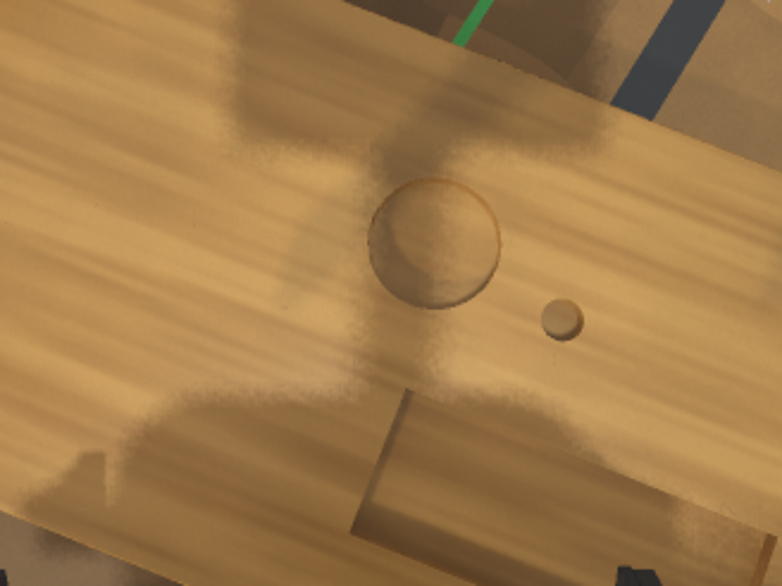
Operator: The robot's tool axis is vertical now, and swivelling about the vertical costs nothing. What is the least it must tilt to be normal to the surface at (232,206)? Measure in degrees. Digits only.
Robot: 0
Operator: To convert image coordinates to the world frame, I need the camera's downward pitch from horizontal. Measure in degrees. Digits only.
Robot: 83
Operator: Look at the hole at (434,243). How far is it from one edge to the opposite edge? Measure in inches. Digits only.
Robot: 1
